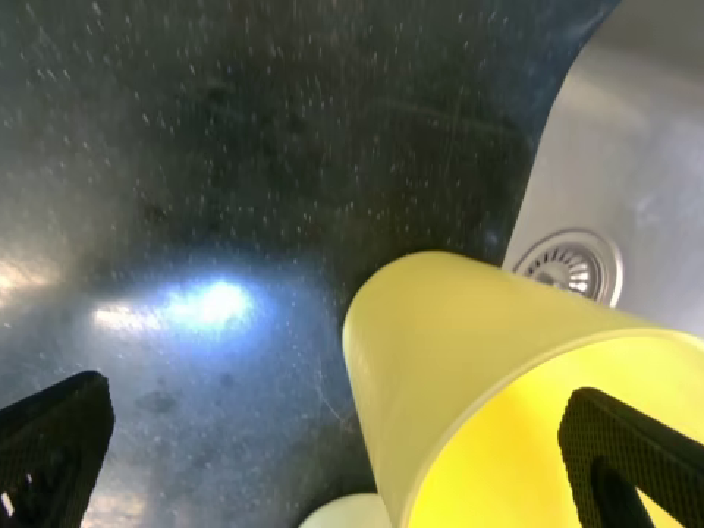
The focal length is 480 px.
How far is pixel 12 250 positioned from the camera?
12.3 centimetres

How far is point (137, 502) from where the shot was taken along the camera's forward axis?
156 mm

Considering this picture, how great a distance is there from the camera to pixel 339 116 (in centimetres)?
14.2

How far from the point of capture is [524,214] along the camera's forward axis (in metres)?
0.175

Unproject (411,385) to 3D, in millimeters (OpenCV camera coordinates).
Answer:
(12, 26, 103)

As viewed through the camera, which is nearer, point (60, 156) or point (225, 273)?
point (60, 156)

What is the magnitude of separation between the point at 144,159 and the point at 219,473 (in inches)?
4.29

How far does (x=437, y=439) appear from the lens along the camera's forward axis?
0.283 feet

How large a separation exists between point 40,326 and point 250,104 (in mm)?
88

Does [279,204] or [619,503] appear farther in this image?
[279,204]

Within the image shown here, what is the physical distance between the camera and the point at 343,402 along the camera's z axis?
0.562 feet

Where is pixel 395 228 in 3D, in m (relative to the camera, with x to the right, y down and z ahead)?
(0.014, -0.012, 0.157)

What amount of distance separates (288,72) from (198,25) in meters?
0.026

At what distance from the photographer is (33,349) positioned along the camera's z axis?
13.1cm

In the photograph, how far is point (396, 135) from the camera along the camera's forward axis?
0.489 feet

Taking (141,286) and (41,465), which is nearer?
(41,465)

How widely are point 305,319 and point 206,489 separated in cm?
7.1
